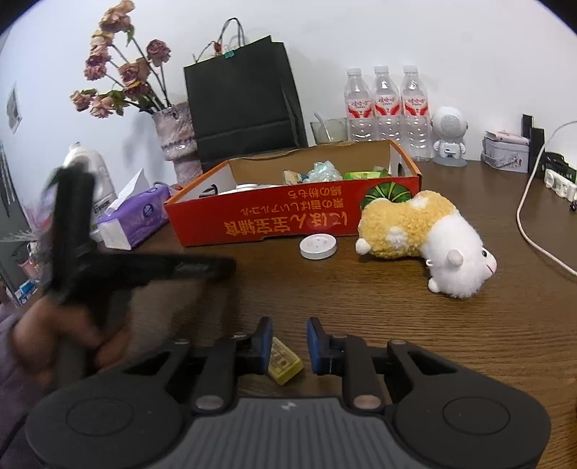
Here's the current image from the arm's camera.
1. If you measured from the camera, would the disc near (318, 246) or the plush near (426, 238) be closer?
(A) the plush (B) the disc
(A)
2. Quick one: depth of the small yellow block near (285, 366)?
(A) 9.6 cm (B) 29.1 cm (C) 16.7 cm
(C)
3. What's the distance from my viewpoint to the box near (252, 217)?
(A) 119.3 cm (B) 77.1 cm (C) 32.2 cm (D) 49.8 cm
(C)
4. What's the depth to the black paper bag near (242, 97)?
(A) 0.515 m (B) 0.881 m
(A)
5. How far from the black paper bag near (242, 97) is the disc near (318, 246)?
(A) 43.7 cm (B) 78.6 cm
(A)
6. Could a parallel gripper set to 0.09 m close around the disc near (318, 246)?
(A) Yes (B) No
(A)
